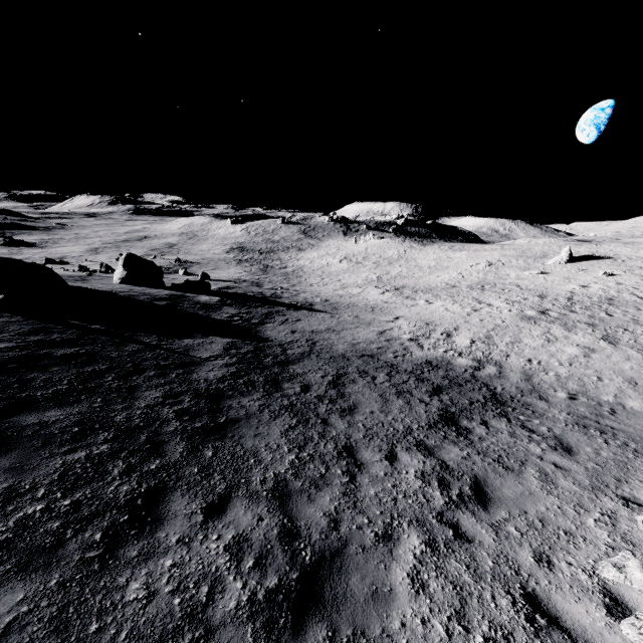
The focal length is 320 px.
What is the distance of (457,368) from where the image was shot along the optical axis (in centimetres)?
1517

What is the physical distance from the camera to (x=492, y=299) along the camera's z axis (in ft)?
98.5

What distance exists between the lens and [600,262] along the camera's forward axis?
133ft

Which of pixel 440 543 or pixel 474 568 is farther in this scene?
pixel 440 543

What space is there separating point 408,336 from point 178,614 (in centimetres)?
1814

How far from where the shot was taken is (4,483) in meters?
4.84

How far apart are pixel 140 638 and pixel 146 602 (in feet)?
1.24

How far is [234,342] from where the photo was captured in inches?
570

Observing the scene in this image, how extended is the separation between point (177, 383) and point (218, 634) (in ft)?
22.5

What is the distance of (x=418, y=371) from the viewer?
1433 centimetres

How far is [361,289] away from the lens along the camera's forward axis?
4241 centimetres

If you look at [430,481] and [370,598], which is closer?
[370,598]

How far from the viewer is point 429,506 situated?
240 inches

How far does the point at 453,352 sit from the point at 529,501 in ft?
37.9

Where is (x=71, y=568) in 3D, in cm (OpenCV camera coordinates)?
(-303, 299, 390)

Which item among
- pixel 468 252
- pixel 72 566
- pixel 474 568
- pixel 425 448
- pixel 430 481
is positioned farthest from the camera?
pixel 468 252

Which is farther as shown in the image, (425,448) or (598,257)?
(598,257)

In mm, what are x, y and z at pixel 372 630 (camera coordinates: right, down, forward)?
(608, 3701, 3852)

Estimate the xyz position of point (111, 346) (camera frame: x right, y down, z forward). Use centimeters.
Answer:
(-725, 85, 1108)

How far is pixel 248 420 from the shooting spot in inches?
323

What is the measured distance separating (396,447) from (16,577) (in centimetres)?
703

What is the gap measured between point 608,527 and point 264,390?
8.35 metres

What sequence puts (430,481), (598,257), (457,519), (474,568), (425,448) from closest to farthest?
(474,568) < (457,519) < (430,481) < (425,448) < (598,257)
